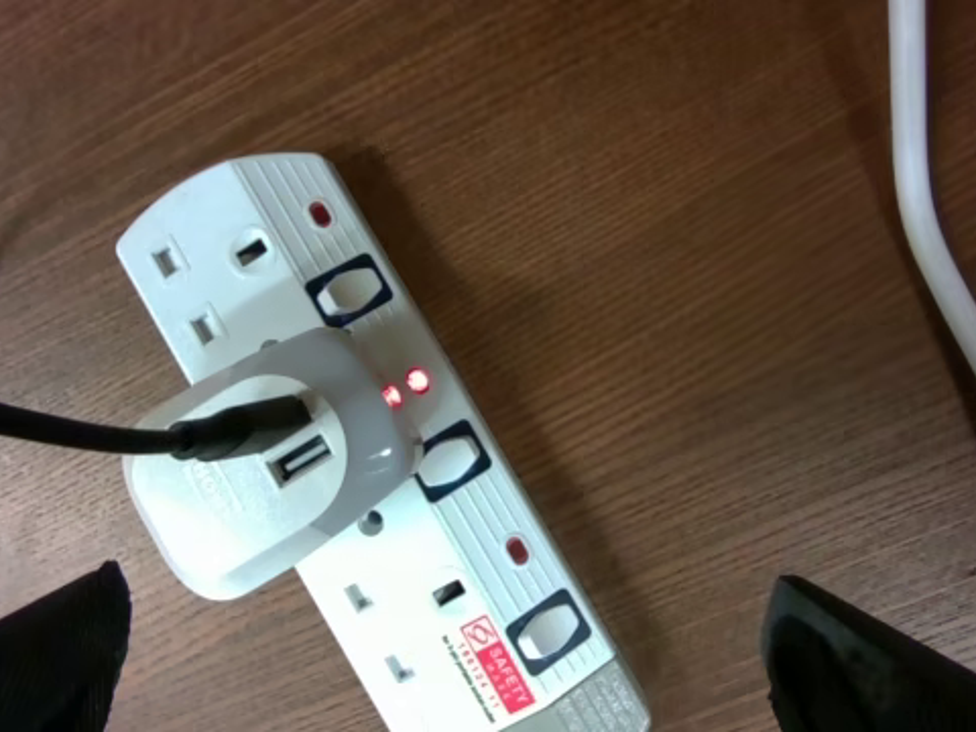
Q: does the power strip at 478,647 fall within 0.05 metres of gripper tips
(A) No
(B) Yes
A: A
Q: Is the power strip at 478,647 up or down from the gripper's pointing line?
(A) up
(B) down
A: B
